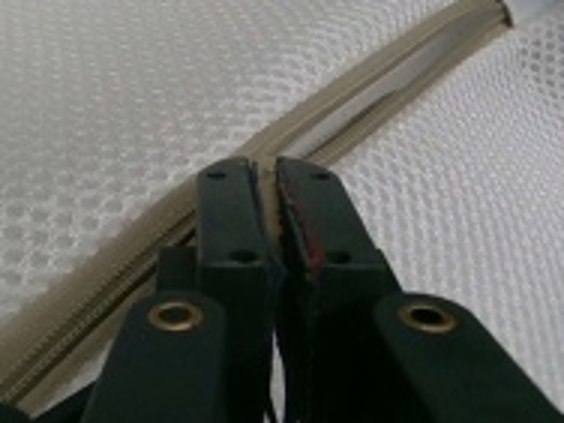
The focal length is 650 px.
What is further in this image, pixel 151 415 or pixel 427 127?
pixel 427 127

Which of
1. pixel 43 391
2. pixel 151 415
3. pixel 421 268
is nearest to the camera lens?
pixel 151 415

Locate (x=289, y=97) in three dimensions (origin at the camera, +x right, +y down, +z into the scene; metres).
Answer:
(0.001, -0.027, 0.153)

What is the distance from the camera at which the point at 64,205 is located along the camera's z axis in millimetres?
105

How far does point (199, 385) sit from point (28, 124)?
0.085 meters

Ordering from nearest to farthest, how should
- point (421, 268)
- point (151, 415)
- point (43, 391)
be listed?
point (151, 415) < point (43, 391) < point (421, 268)

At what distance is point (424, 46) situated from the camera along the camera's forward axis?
0.187m

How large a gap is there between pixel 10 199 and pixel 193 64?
0.067 m

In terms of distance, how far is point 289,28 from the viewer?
0.561 feet

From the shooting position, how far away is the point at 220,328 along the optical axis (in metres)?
0.070

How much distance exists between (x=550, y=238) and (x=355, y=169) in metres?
0.067

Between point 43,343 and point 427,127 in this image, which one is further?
point 427,127

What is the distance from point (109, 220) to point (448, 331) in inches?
2.30

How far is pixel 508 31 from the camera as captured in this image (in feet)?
0.719

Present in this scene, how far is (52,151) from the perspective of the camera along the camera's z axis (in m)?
0.119

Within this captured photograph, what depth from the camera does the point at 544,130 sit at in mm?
207

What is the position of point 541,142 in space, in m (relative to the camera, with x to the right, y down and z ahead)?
(0.076, -0.021, 0.204)

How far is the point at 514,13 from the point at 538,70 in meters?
0.024

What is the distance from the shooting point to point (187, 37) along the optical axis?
16.4 centimetres

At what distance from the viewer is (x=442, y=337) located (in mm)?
71

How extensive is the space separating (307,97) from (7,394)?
0.097 meters

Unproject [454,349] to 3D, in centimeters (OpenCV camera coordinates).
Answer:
(1.7, 1.4, 6.9)

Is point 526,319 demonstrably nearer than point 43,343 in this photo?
No
